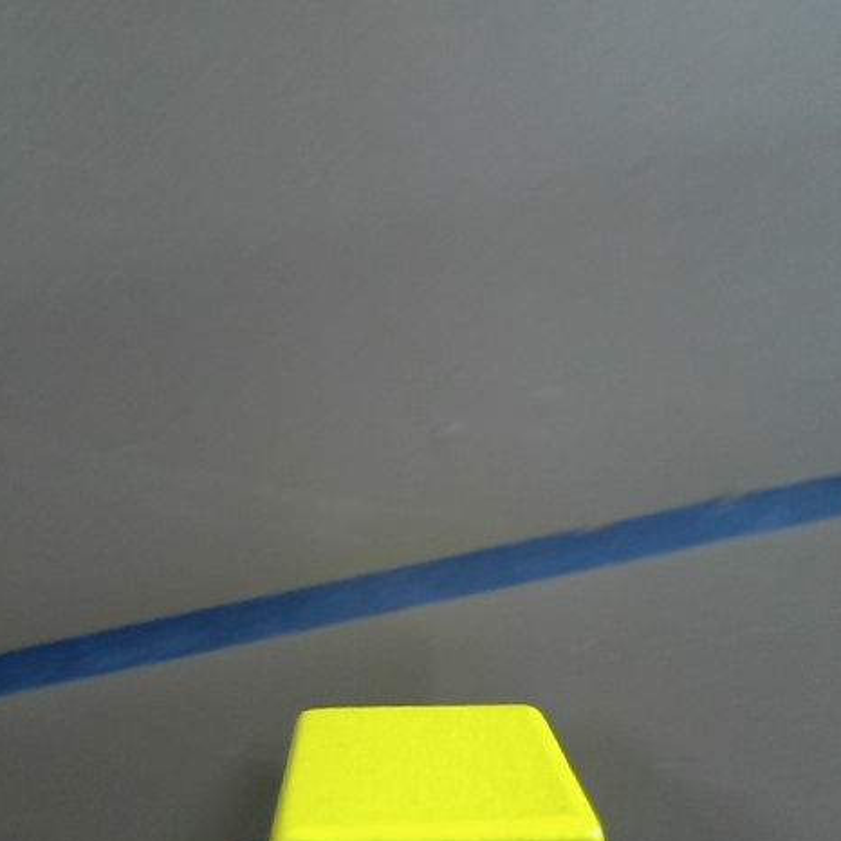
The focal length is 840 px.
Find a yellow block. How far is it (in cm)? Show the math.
Location: (390, 785)
Edges: (284, 785), (578, 785)
Span in the image = 578 - 284 = 294 px
Physical span ~ 4.7 cm
Distance = focal length * physical span / span in the image = 840 * 4.7 / 294 = 13.4 cm
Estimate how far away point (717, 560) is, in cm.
19.3
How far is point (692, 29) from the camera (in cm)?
18.7
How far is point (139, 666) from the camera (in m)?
0.19
